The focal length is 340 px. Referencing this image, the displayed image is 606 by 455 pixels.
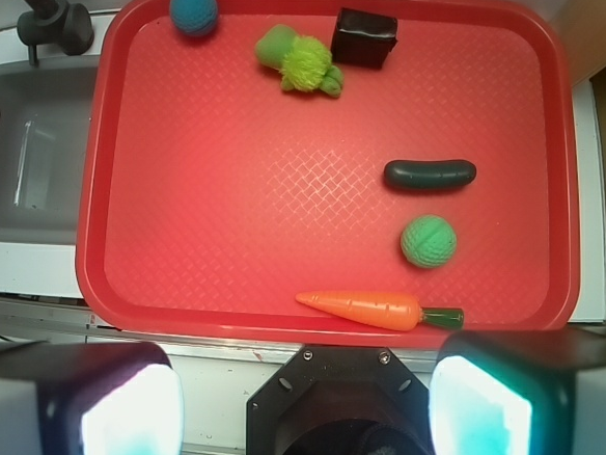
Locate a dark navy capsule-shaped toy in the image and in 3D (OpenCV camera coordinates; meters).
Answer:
[430, 174], at (0.102, -0.043, 0.276)

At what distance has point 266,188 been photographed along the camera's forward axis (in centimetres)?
29.8

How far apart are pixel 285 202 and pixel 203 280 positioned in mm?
97

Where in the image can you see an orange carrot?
(364,309)

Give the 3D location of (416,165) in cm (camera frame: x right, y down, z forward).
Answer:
(9.2, -5.0, 27.9)

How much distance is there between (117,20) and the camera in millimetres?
311

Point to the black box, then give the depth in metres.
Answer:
(364, 37), 0.274 metres

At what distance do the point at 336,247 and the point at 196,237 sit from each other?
121mm

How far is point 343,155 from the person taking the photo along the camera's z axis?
0.987 feet

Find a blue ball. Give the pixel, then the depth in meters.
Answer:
[193,8], 0.289 meters

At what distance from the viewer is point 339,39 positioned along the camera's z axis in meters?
0.281

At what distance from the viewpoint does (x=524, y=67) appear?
311 millimetres

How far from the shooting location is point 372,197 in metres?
0.296

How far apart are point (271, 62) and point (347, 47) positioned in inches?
2.56

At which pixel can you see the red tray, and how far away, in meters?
[238,224], 0.294 meters

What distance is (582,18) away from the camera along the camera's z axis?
0.273 m

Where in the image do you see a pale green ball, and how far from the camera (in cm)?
(430, 242), 25.5 cm

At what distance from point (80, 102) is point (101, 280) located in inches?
6.84

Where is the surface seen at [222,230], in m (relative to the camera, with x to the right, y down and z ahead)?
(-0.069, 0.002, 0.294)

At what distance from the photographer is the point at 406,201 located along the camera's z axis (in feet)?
0.967
